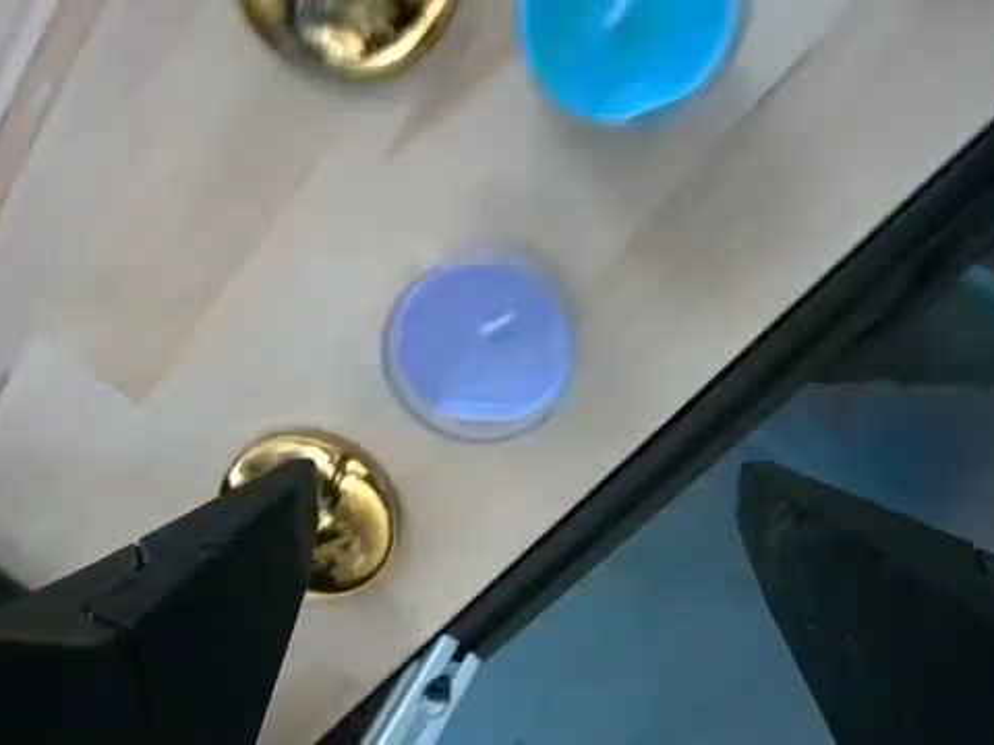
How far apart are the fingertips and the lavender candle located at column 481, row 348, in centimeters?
About 8.0 cm.
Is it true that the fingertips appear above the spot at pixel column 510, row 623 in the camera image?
Yes.
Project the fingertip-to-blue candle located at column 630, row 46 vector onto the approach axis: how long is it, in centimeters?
About 7.5 cm.
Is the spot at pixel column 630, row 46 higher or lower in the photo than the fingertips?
Higher.
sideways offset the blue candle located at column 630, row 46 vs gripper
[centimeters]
2.8 cm to the right.
